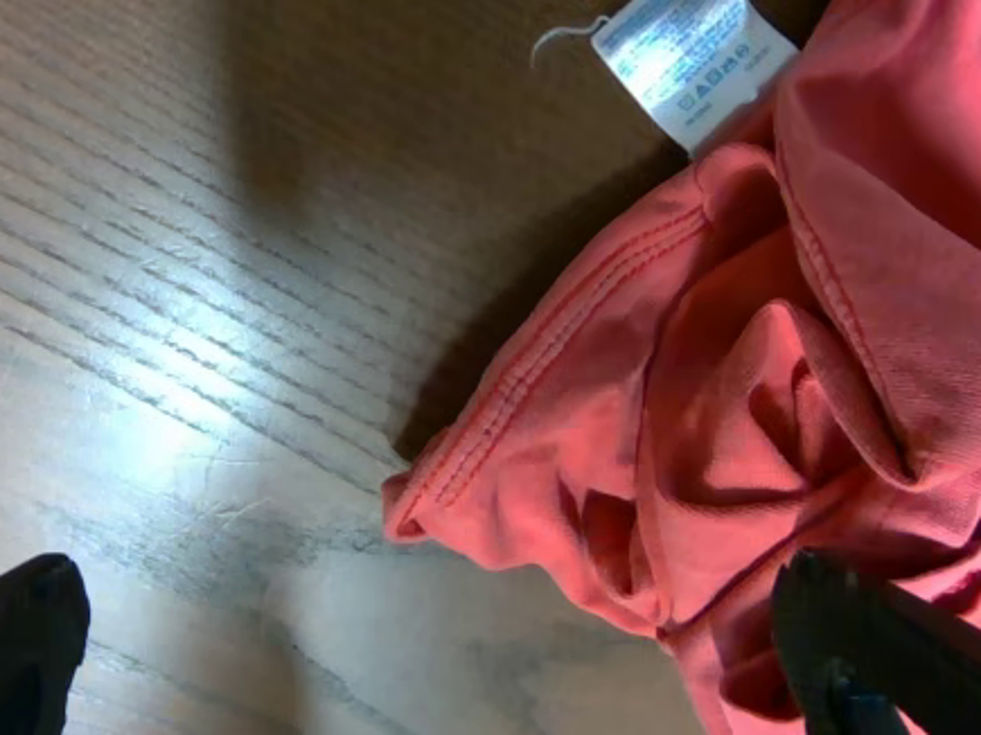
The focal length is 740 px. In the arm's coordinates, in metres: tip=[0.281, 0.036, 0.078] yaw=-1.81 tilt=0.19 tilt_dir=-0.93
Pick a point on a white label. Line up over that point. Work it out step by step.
White label: pixel (688, 46)
Where the gripper would land: (384, 356)
Error right in the image: about 0.070 m
Error up in the image: about 0.074 m
Image right, in the arm's axes = (cos(yaw), sin(yaw)) = (cos(-1.81), sin(-1.81)) = (-0.237, -0.972)
Image up, in the arm's axes = (-sin(yaw), cos(yaw)) = (0.972, -0.237)
Move = error right * image right + error up * image up = 0.070 * (-0.237, -0.972) + 0.074 * (0.972, -0.237) = (0.055, -0.086) m
New position = tip + move = (0.281, 0.036) + (0.055, -0.086) = (0.336, -0.050) m
Distance to move = sqrt(0.055^2 + (-0.086)^2) = 0.102 m
Lined up before moving (within 0.02 m)? 0.102 >= 0.02, so no
